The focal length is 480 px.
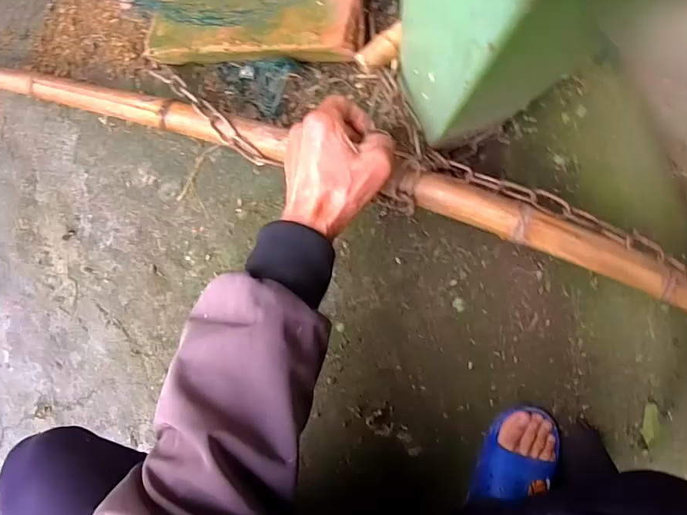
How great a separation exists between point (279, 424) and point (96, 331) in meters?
0.408

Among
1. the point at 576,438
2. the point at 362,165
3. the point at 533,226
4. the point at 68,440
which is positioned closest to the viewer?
the point at 68,440

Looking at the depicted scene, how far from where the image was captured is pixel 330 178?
0.338 metres

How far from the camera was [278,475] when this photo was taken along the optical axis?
267mm

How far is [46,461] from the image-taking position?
0.239 m

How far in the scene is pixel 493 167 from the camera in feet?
1.615

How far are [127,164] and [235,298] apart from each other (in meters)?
0.336

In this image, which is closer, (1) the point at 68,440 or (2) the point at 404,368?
(1) the point at 68,440

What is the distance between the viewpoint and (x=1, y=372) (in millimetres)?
588

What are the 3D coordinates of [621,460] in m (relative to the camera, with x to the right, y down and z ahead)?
(0.365, 0.242, 0.491)

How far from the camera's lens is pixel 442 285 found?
1.670ft

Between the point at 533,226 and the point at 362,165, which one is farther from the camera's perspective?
the point at 533,226

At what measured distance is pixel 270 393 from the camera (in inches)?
10.86

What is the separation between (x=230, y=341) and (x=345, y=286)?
9.86 inches

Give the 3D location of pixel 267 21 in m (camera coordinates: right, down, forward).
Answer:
(-0.073, -0.249, 0.445)

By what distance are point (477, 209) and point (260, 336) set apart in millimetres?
219

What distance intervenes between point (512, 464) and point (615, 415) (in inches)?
5.94

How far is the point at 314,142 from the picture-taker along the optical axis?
343mm

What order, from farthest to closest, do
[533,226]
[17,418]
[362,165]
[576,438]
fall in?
1. [17,418]
2. [576,438]
3. [533,226]
4. [362,165]

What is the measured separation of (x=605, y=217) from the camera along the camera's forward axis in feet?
1.504

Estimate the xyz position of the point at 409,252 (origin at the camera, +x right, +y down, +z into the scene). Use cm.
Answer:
(7.1, -0.6, 51.1)

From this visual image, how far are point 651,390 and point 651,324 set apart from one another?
0.276ft

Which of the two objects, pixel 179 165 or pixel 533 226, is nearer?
pixel 533 226
